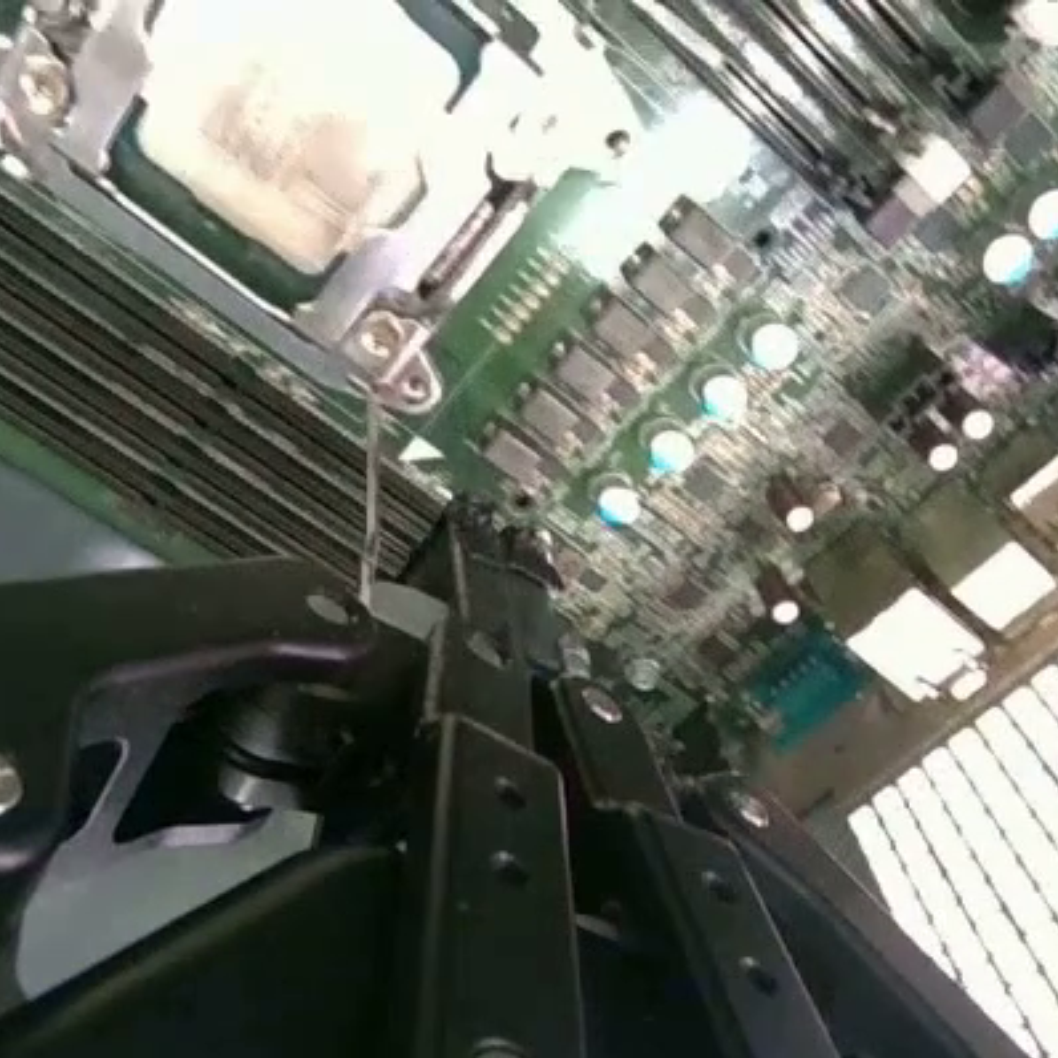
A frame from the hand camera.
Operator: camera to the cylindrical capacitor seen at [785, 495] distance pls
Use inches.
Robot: 8.2
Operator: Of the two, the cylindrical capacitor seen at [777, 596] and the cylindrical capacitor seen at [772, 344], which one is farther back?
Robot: cylindrical capacitor seen at [777, 596]
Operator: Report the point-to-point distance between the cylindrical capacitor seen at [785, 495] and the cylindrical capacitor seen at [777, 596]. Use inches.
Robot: 0.9
